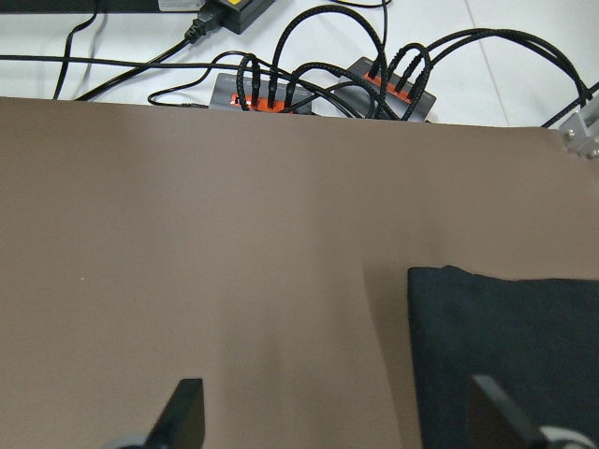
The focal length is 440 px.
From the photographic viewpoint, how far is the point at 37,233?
0.260m

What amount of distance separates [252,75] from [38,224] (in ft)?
0.651

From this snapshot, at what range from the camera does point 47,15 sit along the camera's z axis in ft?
1.387

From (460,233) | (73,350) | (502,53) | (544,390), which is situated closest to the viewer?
(73,350)

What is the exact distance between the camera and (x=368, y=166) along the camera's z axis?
12.75 inches

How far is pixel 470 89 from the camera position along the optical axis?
1.575 feet

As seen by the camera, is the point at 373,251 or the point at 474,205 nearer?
the point at 373,251

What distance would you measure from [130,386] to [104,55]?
1.057 ft

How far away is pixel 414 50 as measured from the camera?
48.6 cm

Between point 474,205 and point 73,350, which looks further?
point 474,205

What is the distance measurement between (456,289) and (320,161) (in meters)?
0.129

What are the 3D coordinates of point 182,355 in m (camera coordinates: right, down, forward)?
(-0.064, 0.071, 0.240)

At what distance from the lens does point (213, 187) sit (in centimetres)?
29.5

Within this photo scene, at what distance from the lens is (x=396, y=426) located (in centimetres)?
24.0

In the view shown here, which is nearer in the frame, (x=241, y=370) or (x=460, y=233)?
(x=241, y=370)

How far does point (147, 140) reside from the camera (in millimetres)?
303

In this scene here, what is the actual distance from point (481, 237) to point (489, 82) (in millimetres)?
260

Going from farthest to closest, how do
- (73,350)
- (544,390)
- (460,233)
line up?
(460,233)
(544,390)
(73,350)

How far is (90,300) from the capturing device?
0.246m

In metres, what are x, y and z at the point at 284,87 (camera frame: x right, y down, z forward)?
(-0.015, -0.128, 0.400)

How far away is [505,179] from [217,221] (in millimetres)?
224

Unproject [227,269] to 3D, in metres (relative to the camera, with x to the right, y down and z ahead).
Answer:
(-0.045, 0.027, 0.269)

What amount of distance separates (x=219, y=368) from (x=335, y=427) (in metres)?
0.071
